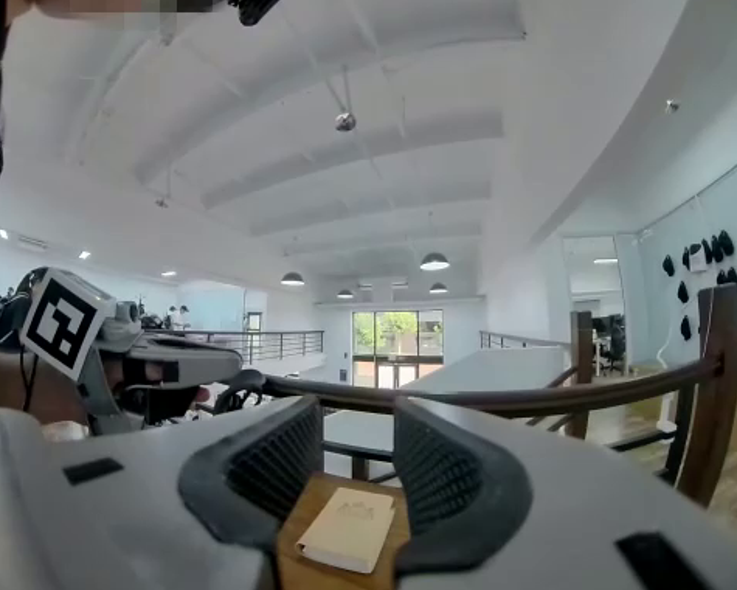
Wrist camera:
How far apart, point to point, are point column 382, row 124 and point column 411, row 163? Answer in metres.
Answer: It's about 0.869 m.
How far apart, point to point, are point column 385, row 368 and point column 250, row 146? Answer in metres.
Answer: It's about 5.834 m.
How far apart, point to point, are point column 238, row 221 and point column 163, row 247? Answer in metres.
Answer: It's about 1.948 m.
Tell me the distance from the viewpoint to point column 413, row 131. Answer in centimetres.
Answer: I'd estimate 269.7 cm.
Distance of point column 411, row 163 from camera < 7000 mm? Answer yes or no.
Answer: yes
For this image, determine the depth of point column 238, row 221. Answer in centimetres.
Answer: It's roughly 489.2 cm from the lens.
